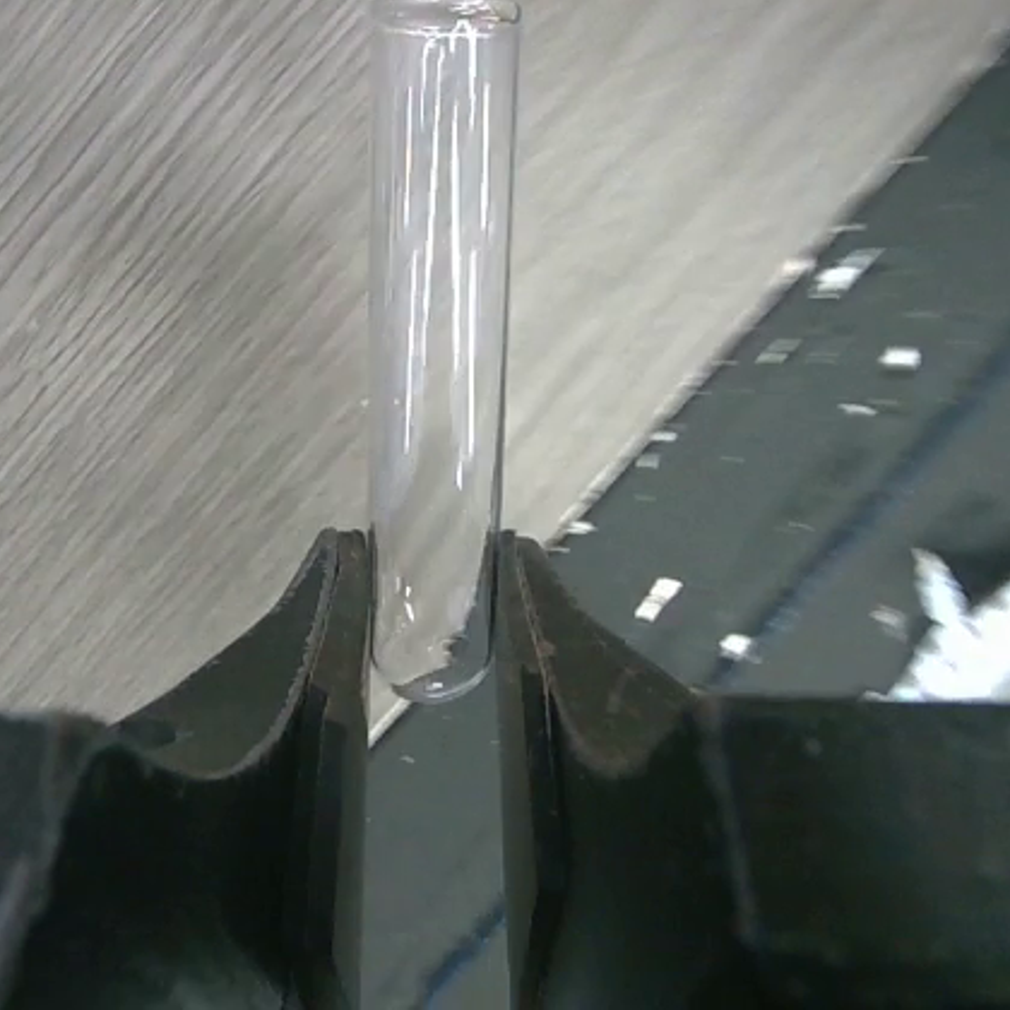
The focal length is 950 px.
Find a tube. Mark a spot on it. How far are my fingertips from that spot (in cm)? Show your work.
Where the fingertips would meet: pixel (433, 553), depth ~ 14.9 cm
Tube: pixel (443, 49), depth ~ 13.2 cm
Ahead = object depth - fingertip depth = 13.2 - 14.9 = -1.7 cm
Right of the fingertips ~ 0.2 cm
Down from the fingertips ~ -7.3 cm
Distance = sqrt(ahead**2 + right**2 + down**2) = sqrt((-1.7)**2 + 0.2**2 + (-7.3)**2) = 7.5 cm
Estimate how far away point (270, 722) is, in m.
0.076
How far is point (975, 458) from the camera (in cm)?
25.2
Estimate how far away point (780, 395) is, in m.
0.240
